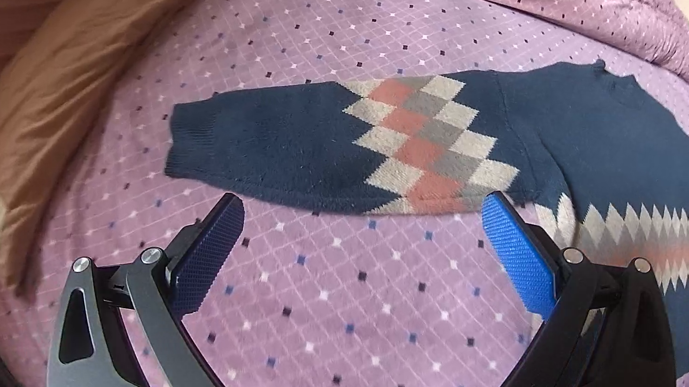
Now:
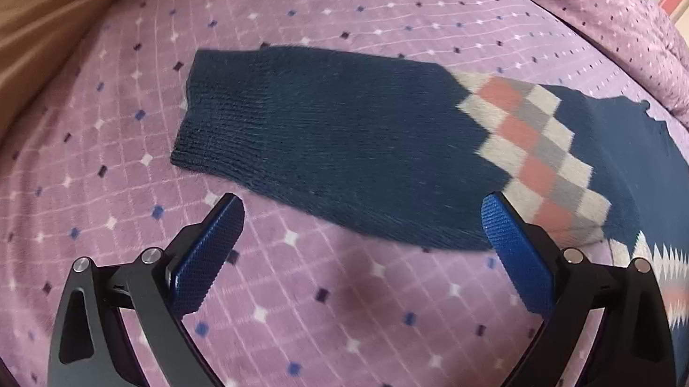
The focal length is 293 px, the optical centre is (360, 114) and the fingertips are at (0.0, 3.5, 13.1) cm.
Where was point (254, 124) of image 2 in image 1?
[207, 144]
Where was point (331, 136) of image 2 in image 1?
[250, 145]
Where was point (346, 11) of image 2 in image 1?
[272, 54]
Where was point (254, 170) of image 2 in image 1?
[207, 171]
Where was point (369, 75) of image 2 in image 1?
[278, 100]
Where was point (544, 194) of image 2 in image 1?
[426, 168]
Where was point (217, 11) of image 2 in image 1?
[185, 75]
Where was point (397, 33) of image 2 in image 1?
[308, 63]
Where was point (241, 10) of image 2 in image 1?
[200, 71]
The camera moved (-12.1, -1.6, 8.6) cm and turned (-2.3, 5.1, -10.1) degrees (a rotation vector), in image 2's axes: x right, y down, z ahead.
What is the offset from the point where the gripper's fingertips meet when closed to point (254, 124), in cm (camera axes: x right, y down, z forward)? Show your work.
Match in image 1: (207, 144)
Lens distortion: too large to triangulate
Depth by eye ≈ 17.7 cm
Right of the camera ≈ -6.7 cm
Down from the camera ≈ 0.6 cm
Offset = (right, down, depth) - fingertips = (-6.7, 0.6, 17.7) - (0.0, 3.5, 13.1) = (-6.7, -2.9, 4.6) cm
Is that point where the fingertips would close? no
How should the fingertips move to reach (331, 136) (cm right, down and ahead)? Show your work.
Match in image 1: (250, 145)
Lens distortion: too large to triangulate
Depth by eye ≈ 18.6 cm
Right of the camera = (x - centre x) · depth / focal length = (331 - 360) · 18.6 / 293 = -1.8 cm
Down from the camera = (y - centre y) · depth / focal length = (136 - 114) · 18.6 / 293 = 1.4 cm
Offset = (right, down, depth) - fingertips = (-1.8, 1.4, 18.6) - (0.0, 3.5, 13.1) = (-1.8, -2.1, 5.5) cm
Is that point where the fingertips would close? no
